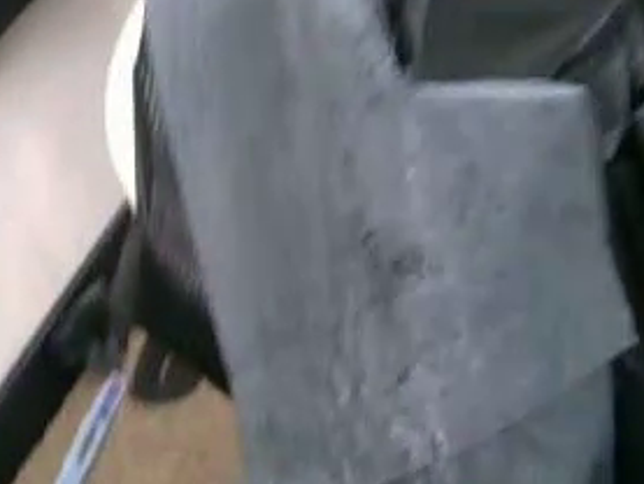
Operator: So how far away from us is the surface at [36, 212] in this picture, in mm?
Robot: I'd say 567 mm.
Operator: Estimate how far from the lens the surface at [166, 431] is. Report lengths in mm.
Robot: It's 542 mm away.
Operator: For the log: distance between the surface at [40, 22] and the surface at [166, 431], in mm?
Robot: They're about 256 mm apart.
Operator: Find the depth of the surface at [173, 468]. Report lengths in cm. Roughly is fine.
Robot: The surface at [173, 468] sits about 52 cm away.
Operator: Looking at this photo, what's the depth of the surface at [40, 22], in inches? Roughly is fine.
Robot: Roughly 22 in.
